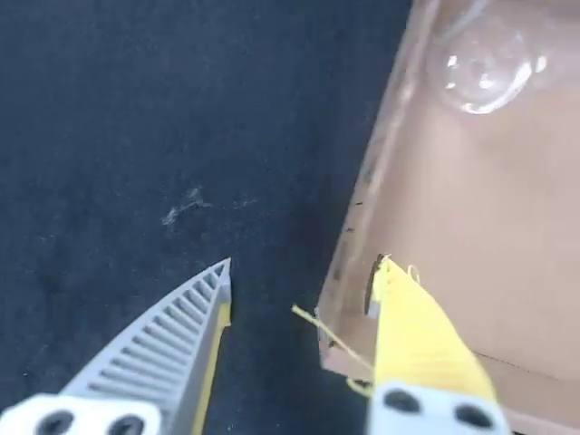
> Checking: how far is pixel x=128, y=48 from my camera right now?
17.1 cm.
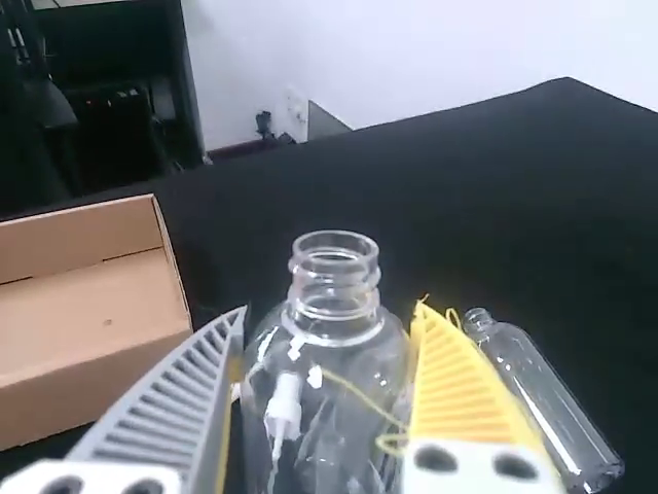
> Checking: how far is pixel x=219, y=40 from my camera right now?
170.9 cm.
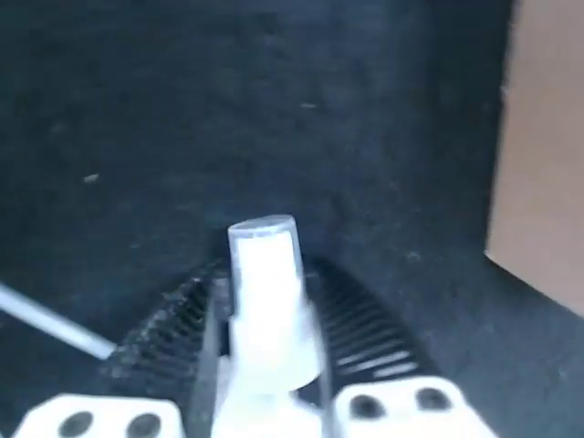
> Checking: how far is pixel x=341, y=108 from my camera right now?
11.2 cm.
